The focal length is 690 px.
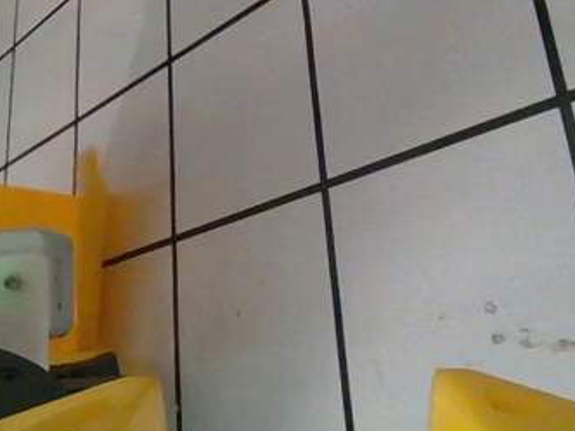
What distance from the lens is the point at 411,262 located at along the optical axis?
24.3cm

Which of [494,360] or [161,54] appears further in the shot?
[161,54]

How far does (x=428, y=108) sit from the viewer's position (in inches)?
9.70

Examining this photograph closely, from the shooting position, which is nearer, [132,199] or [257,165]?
[257,165]

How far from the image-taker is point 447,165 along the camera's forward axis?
23.8 cm

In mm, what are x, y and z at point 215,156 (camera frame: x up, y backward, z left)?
(29, -329, 35)

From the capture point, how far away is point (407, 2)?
0.852 ft

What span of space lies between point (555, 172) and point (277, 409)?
0.142 metres

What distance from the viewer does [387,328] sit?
24.7 cm

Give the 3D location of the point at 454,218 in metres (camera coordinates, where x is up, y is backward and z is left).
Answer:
(-0.001, -0.233, -0.056)

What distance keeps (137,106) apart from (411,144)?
0.192m

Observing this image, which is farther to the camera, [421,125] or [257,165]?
[257,165]

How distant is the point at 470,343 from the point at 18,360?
0.137 m

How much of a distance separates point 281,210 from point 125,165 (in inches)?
5.17

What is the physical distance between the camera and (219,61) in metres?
0.338

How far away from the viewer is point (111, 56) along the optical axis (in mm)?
415

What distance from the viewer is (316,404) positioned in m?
0.265

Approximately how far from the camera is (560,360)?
203 mm

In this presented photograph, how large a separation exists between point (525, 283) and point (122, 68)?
0.919 feet

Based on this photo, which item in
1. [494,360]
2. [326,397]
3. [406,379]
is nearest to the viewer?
[494,360]

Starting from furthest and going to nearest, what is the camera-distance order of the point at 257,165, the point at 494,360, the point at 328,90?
the point at 257,165
the point at 328,90
the point at 494,360

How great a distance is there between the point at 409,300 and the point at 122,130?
0.220 meters

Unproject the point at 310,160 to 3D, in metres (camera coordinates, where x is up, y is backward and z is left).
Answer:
(0.023, -0.284, -0.010)
